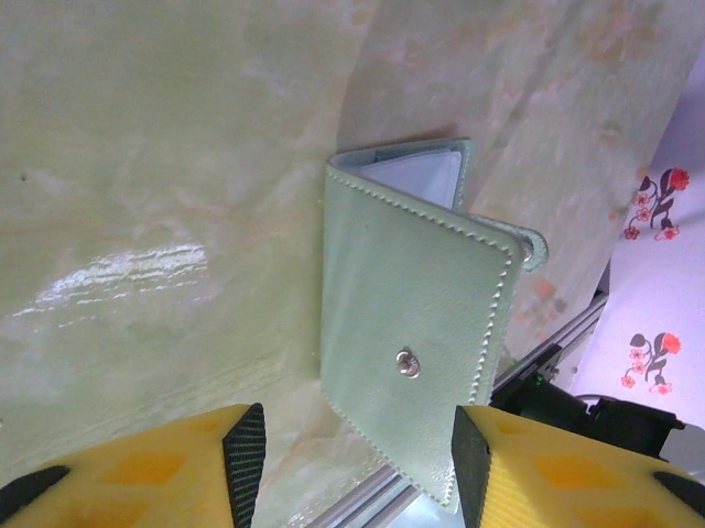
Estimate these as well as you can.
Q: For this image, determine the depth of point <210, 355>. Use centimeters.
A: 14.6cm
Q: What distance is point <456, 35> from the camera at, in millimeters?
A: 171mm
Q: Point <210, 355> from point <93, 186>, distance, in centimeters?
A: 6.9cm
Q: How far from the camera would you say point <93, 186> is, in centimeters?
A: 10.0cm
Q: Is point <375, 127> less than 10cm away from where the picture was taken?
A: no
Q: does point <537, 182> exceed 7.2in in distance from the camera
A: yes
